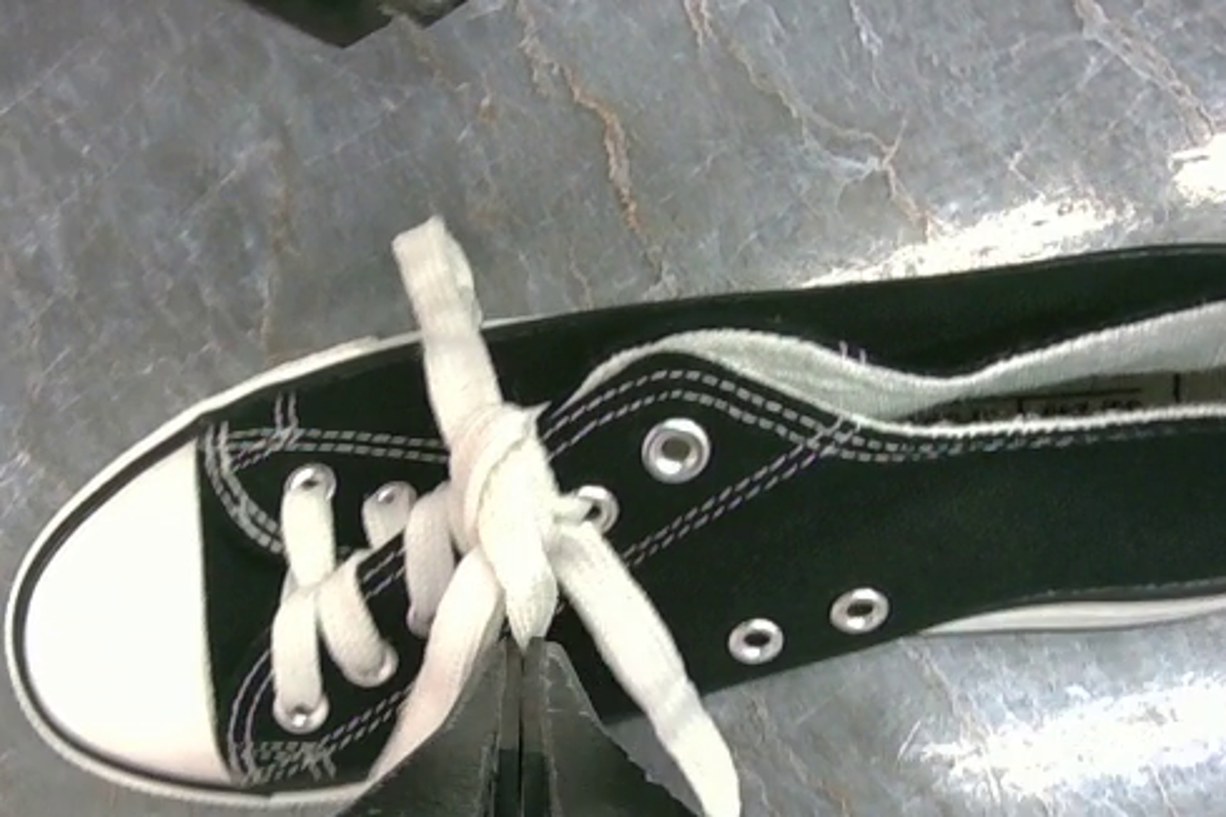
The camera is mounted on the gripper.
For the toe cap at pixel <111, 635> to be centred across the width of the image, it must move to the right.
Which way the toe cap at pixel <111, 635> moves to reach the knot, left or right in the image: right.
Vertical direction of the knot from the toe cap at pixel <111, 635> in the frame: up
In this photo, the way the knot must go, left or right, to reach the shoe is right.
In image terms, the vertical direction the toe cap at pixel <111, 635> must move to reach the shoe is up.
